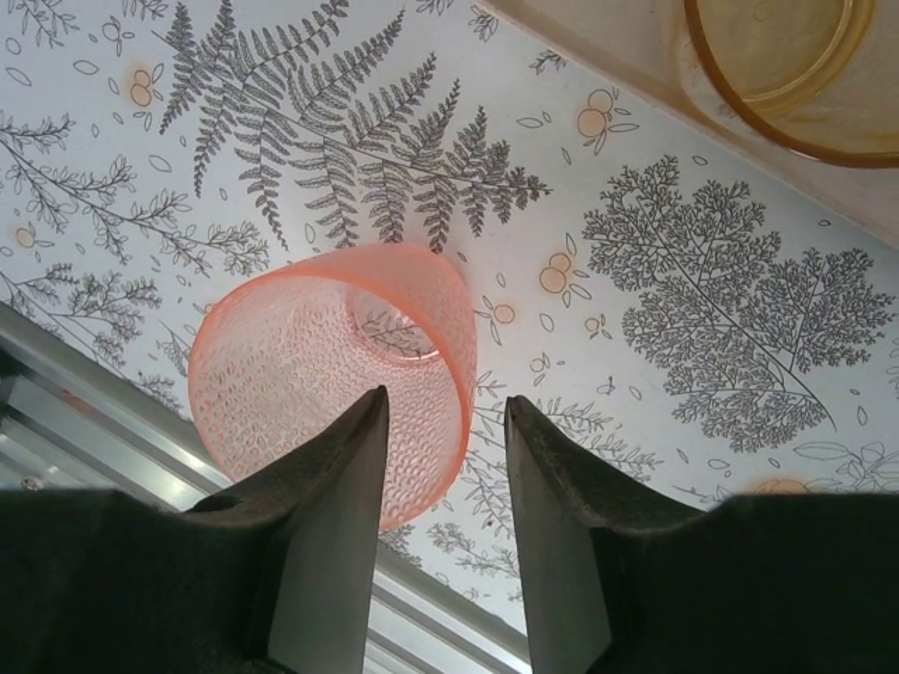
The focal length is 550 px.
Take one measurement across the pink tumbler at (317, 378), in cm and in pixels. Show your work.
Physical size ≈ 7.6 cm
Edges: (190, 364), (472, 395)
Apparent size = sqrt((472 - 190)^2 + (395 - 364)^2) = 284 px
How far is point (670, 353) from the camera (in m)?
0.223
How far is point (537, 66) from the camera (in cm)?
19.6
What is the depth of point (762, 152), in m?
0.191
